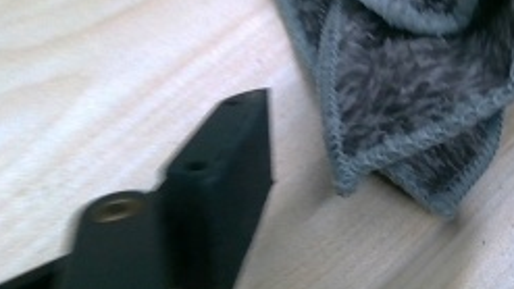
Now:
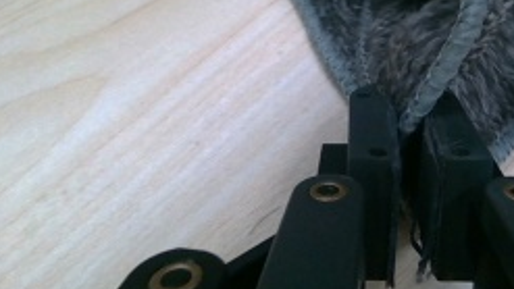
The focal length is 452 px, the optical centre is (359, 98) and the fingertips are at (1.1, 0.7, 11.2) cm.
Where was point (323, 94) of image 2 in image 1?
[300, 102]
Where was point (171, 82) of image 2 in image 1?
[153, 84]
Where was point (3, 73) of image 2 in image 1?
out of view
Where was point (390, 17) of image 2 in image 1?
[367, 38]
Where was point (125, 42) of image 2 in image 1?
[108, 44]
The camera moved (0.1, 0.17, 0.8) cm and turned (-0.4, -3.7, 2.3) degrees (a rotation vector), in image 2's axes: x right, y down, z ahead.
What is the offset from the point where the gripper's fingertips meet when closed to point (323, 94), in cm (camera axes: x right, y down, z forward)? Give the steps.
Match in image 1: (300, 102)
Lens distortion: small
With the camera's turn undone = (300, 102) rotated by (0.4, 3.7, -2.3) degrees = (330, 101)
Shift in x = 330 - 323 = 7 px, too small to triangulate
Depth by eye ≈ 11.7 cm
Right of the camera = (x - centre x) · depth / focal length = (323 - 359) · 11.7 / 452 = -0.9 cm
Down from the camera = (y - centre y) · depth / focal length = (94 - 98) · 11.7 / 452 = -0.1 cm
From the fingertips = (right, down, depth) - fingertips = (-0.9, -0.1, 11.7) - (1.1, 0.7, 11.2) = (-2.0, -0.8, 0.5) cm
Would closing now pinch that exact spot? maybe
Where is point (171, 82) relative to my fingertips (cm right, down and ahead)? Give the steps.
Match in image 1: (153, 84)
Lens distortion: small
With the camera's turn undone = (153, 84) rotated by (0.4, 3.7, -2.3) degrees = (187, 89)
Shift in x = 187 - 171 = 16 px
Pixels from centre = 187 - 359 = -172 px
Depth = (focal length · move right - pixels from centre · move ahead) / shift = (452 · 0.1 - (-172) · 0.8) / 16 = (45.2 - (-137.6)) / 16 = 182.8 / 16 = 11.4 cm
Right of the camera = (x - centre x) · depth / focal length = (171 - 359) · 11.4 / 452 = -4.7 cm
Down from the camera = (y - centre y) · depth / focal length = (82 - 98) · 11.4 / 452 = -0.4 cm
From the fingertips = (right, down, depth) - fingertips = (-4.7, -0.4, 11.4) - (1.1, 0.7, 11.2) = (-5.8, -1.1, 0.2) cm
Would closing now pinch that exact spot? no
